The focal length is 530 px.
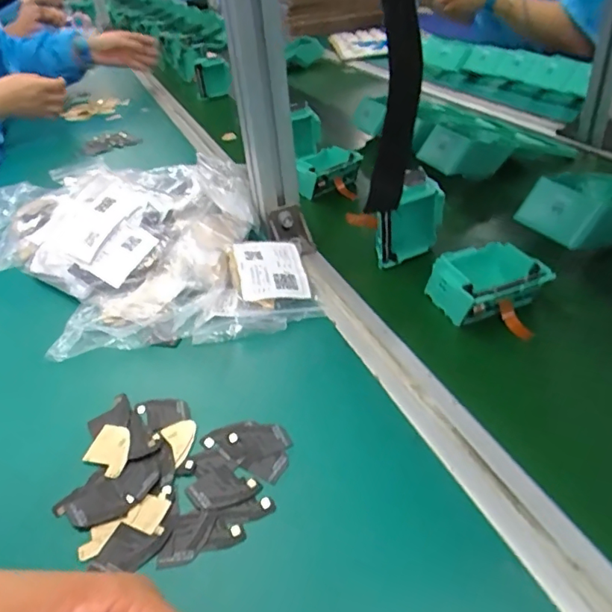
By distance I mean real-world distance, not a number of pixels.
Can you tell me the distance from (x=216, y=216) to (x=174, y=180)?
148 millimetres

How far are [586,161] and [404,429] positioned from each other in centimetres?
51.8

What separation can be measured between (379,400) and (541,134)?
0.568 metres

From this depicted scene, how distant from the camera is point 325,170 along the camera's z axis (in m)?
0.618

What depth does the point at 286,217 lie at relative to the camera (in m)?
0.535

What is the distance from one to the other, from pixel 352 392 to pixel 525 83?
77.3 cm

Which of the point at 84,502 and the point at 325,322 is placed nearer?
the point at 84,502

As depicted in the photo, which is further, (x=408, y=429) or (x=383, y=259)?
(x=383, y=259)

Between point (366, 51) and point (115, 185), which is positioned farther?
point (366, 51)

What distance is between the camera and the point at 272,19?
1.456 ft

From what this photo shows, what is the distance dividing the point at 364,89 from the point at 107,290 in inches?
29.17

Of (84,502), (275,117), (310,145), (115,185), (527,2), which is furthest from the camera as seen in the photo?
(527,2)

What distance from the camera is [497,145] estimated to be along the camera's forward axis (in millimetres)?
624

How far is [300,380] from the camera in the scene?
0.403 meters

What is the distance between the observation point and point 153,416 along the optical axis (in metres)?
0.372

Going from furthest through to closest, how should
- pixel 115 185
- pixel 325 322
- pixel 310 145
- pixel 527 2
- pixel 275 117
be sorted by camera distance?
pixel 527 2
pixel 310 145
pixel 115 185
pixel 275 117
pixel 325 322

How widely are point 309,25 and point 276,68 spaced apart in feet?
4.994

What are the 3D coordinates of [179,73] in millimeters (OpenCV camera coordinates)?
(-292, -536, 1216)

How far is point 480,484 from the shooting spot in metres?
0.305

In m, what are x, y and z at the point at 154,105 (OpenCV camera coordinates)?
(-0.318, -0.420, 1.105)

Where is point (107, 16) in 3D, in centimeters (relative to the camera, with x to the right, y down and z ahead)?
(-80.6, -117.7, 214.4)

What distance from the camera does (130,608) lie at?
0.174 m

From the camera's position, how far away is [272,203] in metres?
0.536
